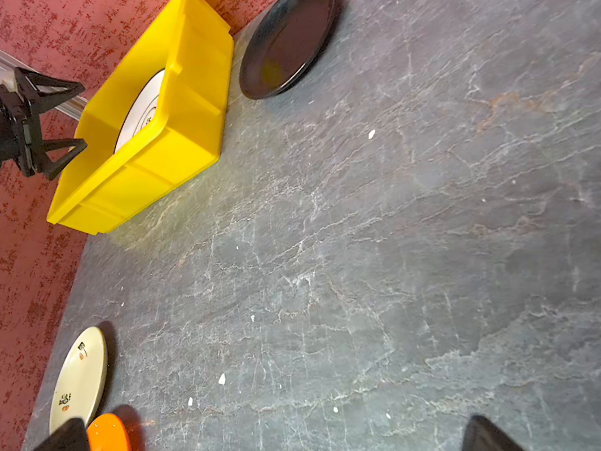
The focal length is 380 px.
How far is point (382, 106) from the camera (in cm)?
32.1
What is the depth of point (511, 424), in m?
0.187
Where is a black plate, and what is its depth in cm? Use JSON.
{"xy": [292, 34], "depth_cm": 45.3}
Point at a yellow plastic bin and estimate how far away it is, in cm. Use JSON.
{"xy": [112, 184], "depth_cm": 54.2}
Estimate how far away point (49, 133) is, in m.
0.819
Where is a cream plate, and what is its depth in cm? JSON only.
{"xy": [78, 392], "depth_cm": 54.5}
